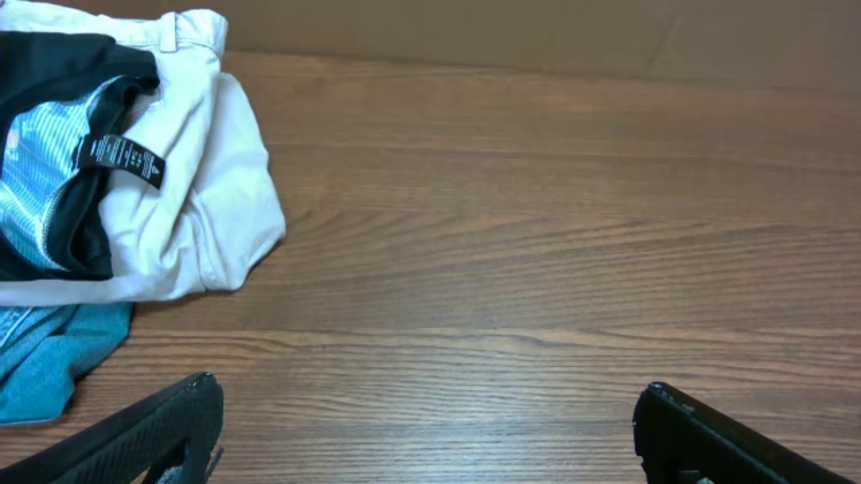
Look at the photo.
Should the hand be moved left or right to match up with the black garment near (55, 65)?
Answer:
Left, I think.
In the wrist-mounted camera's frame, is an up or a down shift needed to point at the black garment?
Answer:
It's up.
